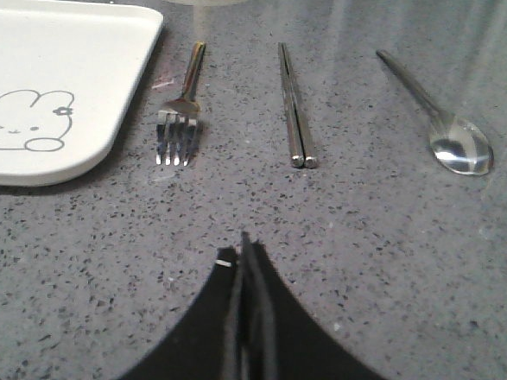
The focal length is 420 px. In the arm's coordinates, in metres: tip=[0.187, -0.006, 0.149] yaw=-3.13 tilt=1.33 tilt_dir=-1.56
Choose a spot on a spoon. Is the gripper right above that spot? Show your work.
Spoon: at (441, 121)
Going straight down, the gripper lands at: (245, 368)
Offset right in the picture ≈ 0.133 m
Offset up in the picture ≈ 0.170 m
Picture right, in the arm's axes = (cos(yaw), sin(yaw)) = (cos(-3.13), sin(-3.13)) = (-1.000, -0.012)
Picture up, in the arm's axes = (-sin(yaw), cos(yaw)) = (0.012, -1.000)
Move = offset right × picture right + offset up × picture up = 0.133 × (-1.000, -0.012) + 0.170 × (0.012, -1.000) = (-0.131, -0.172) m
Target = tip + move = (0.187, -0.006) + (-0.131, -0.172) = (0.056, -0.178) m
Distance to move = √((-0.131)² + (-0.172)²) = 0.216 m
Lined up (within 0.02 m)? 0.216 ≥ 0.02, so no
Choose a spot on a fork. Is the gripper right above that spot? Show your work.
Fork: at (182, 108)
Going straight down, the gripper lands at: (245, 368)
Offset right in the picture ≈ -0.034 m
Offset up in the picture ≈ 0.146 m
Picture right, in the arm's axes = (cos(yaw), sin(yaw)) = (cos(-3.13), sin(-3.13)) = (-1.000, -0.012)
Picture up, in the arm's axes = (-sin(yaw), cos(yaw)) = (0.012, -1.000)
Move = offset right × picture right + offset up × picture up = -0.034 × (-1.000, -0.012) + 0.146 × (0.012, -1.000) = (0.036, -0.146) m
Target = tip + move = (0.187, -0.006) + (0.036, -0.146) = (0.223, -0.152) m
Distance to move = √(0.036² + (-0.146)²) = 0.150 m
Lined up (within 0.02 m)? 0.150 ≥ 0.02, so no
